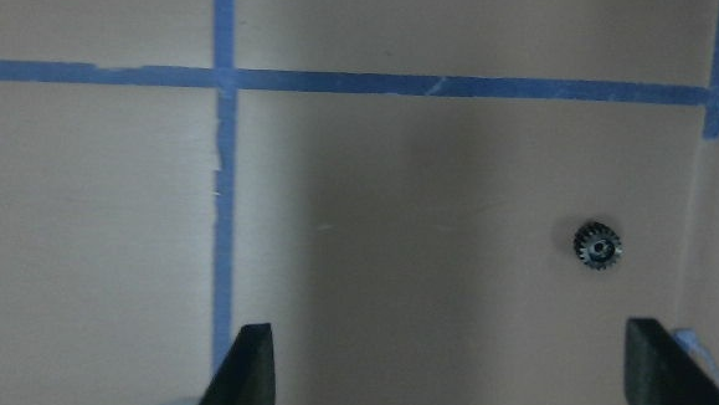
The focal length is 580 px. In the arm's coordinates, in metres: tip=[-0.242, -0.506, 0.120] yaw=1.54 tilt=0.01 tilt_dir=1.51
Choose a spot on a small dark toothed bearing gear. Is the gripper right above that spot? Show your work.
Small dark toothed bearing gear: pixel (597, 244)
Going straight down, the gripper lands at: (423, 210)
Offset right in the picture ≈ 0.090 m
Offset up in the picture ≈ -0.019 m
Picture right, in the arm's axes = (cos(yaw), sin(yaw)) = (cos(1.54), sin(1.54)) = (0.031, 1.000)
Picture up, in the arm's axes = (-sin(yaw), cos(yaw)) = (-1.000, 0.031)
Move = offset right × picture right + offset up × picture up = 0.090 × (0.031, 1.000) + (-0.019) × (-1.000, 0.031) = (0.022, 0.089) m
Target = tip + move = (-0.242, -0.506) + (0.022, 0.089) = (-0.220, -0.417) m
Distance to move = √(0.022² + 0.089²) = 0.092 m
Lined up (within 0.02 m)? 0.092 ≥ 0.02, so no
